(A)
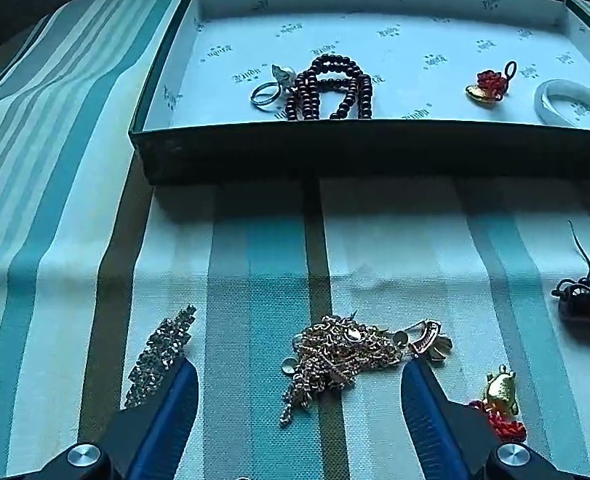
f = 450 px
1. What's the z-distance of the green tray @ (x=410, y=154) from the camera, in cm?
20.3 cm
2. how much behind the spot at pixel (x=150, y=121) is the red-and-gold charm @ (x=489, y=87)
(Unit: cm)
3.3 cm
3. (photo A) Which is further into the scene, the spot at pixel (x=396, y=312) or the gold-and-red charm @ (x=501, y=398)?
the spot at pixel (x=396, y=312)
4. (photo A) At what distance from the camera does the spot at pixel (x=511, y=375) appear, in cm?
14.8 cm
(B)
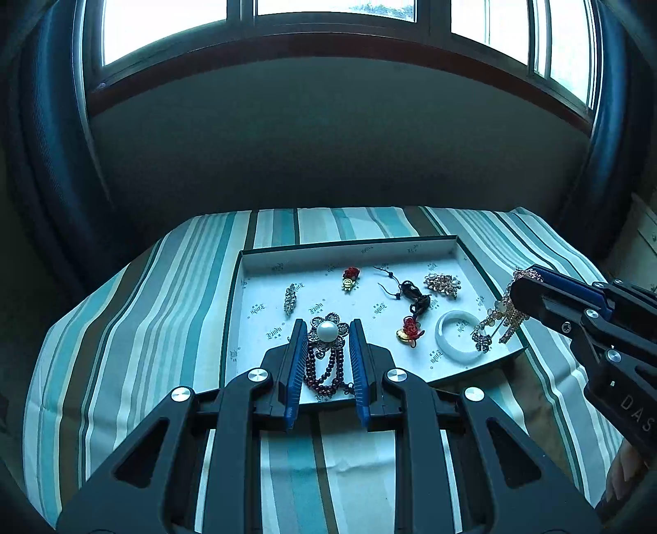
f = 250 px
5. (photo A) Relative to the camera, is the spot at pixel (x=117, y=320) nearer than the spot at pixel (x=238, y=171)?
yes
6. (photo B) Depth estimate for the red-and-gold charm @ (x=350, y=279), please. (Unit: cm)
33.4 cm
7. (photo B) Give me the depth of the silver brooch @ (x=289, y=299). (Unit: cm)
30.2 cm
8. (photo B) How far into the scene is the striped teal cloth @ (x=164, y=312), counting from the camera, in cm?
30.0 cm
